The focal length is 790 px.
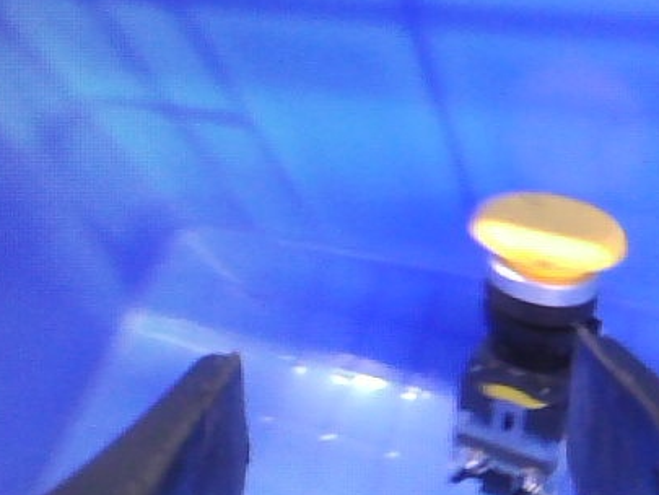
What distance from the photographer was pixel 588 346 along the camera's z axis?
0.108m

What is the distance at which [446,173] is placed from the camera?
0.735ft

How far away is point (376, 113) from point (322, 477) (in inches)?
4.65

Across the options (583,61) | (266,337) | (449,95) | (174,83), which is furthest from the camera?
(266,337)

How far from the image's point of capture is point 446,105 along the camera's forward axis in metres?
0.198

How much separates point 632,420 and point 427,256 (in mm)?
183

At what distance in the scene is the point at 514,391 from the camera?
8.17 inches

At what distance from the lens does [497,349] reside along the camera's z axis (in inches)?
8.29

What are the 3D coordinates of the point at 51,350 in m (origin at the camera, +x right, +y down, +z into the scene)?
(-0.091, 0.033, 0.277)

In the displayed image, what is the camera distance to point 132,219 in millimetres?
297

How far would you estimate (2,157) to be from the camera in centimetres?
24.4

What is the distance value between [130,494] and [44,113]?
0.193 m

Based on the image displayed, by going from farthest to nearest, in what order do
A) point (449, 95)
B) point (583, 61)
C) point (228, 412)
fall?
point (449, 95)
point (583, 61)
point (228, 412)

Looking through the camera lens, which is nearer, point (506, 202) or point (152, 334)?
point (506, 202)

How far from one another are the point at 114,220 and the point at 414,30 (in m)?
0.150

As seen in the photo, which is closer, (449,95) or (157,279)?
(449,95)

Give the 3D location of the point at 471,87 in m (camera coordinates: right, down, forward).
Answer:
(0.034, -0.039, 0.190)

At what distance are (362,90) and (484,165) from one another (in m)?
0.040

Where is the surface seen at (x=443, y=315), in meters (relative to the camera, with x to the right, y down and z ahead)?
(0.039, 0.023, 0.271)

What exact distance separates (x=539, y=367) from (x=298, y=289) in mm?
111

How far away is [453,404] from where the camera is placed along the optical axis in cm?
25.6

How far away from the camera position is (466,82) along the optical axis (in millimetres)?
189

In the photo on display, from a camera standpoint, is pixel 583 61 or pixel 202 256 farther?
pixel 202 256
